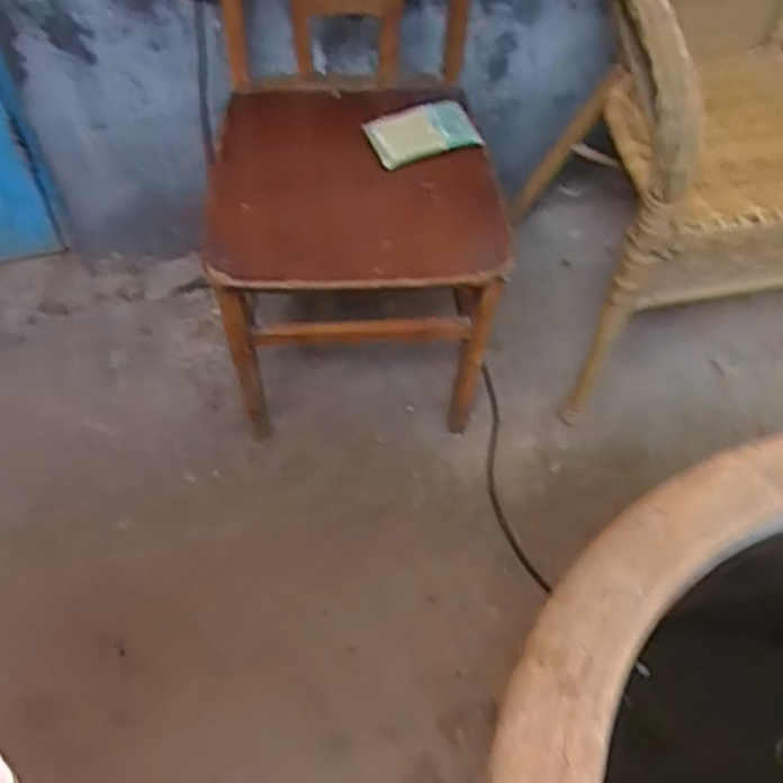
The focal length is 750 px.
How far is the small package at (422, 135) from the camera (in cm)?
102.6
